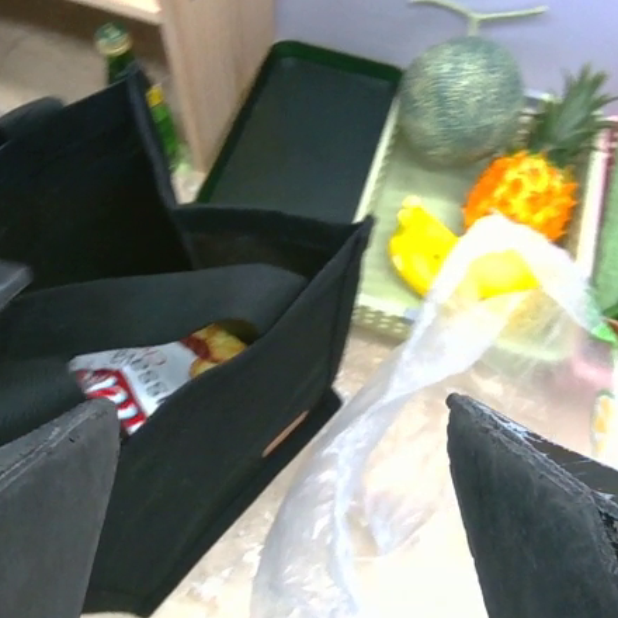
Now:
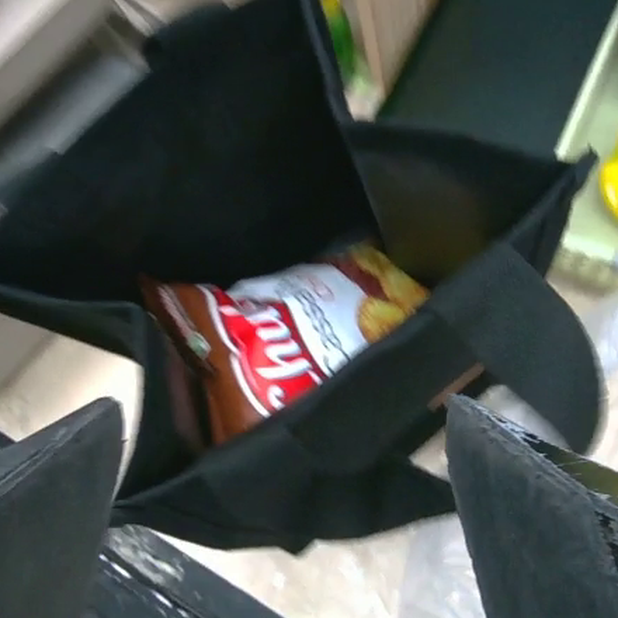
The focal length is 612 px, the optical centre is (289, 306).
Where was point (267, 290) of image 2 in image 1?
[104, 360]
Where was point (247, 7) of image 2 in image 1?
[80, 104]
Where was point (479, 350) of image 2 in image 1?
[295, 387]
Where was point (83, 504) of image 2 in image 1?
on the gripper
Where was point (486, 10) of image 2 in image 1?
[288, 109]
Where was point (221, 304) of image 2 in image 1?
hidden
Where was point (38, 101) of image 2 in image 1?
out of view
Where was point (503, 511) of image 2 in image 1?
on the gripper
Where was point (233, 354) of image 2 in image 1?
hidden
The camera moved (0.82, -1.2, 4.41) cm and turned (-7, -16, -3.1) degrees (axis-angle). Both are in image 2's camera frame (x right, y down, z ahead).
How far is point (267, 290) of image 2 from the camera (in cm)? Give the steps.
In image 1: (104, 360)
Lens distortion: small
With the camera's turn undone = (104, 360) rotated by (7, 16, 3.1) degrees = (280, 279)
Shift in x = 280 - 267 = 13 px
Pixels from centre = 280 - 289 = -9 px
Depth = (focal length × move right - pixels from centre × move ahead) / shift = (612 × 0.82 - (-9) × 4.41) / 13 = (501.84 - (-39.69)) / 13 = 541.53 / 13 = 41.7 cm
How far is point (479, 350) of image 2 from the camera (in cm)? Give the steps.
In image 1: (295, 387)
Lens distortion: small
With the camera's turn undone = (295, 387) rotated by (7, 16, 3.1) degrees = (468, 318)
Shift in y = 318 - 350 = -32 px
Pixels from centre = 318 - 306 = 12 px
Depth = (focal length × move down - pixels from centre × move ahead) / shift = (612 × (-1.2) - 12 × 4.41) / (-32) = (-734.4 - 52.92) / (-32) = -787.32 / (-32) = 24.6 cm
